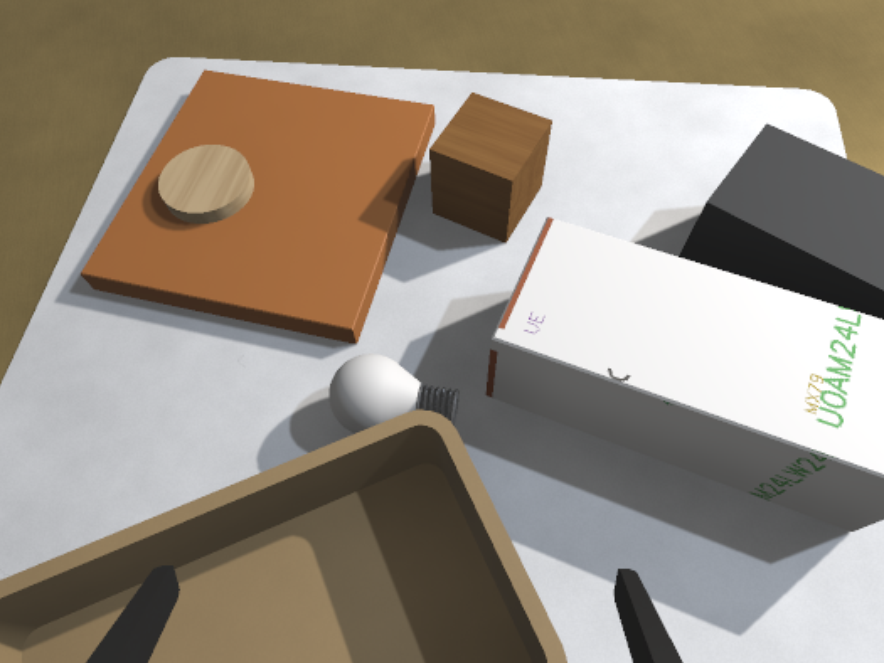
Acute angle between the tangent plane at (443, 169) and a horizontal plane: 90°
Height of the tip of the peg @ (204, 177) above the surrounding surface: 0.7 centimeters
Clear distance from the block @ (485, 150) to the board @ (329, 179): 1.3 centimeters
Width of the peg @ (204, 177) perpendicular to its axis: 4.0 centimeters
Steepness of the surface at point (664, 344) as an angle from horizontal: 0°
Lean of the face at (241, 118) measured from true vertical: 90°
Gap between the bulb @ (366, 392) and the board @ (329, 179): 1.7 centimeters
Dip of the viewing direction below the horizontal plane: 59°
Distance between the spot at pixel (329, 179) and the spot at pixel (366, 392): 12.0 centimeters
